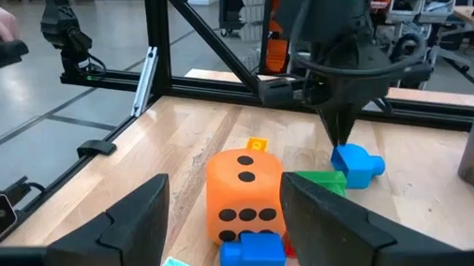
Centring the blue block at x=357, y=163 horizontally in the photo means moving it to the left.
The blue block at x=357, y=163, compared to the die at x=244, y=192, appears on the right side in the image.
